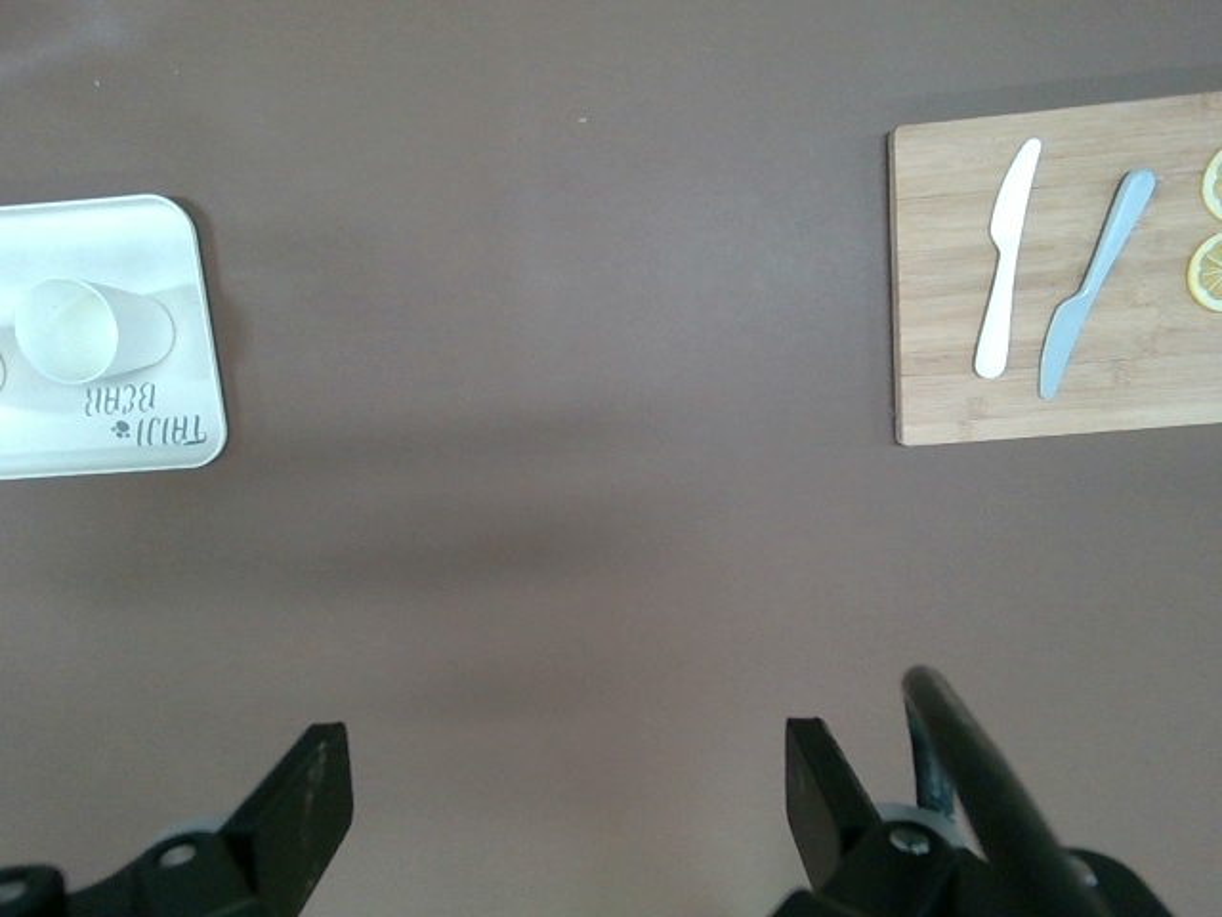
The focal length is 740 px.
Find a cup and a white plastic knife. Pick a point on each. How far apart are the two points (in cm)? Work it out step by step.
Cup: at (83, 333), depth ≈ 56.9 cm
White plastic knife: at (1016, 190), depth ≈ 53.9 cm
Offset in the image plane ≈ 71.6 cm
Depth offset = 56.9 - 53.9 = 3.0 cm
Straight-line distance = √(offset in the image plane² + depth offset²) = √(71.6² + 3.0²) = 71.7 cm
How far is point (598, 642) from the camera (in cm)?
63.3
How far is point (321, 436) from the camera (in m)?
0.615
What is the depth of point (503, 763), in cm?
65.7
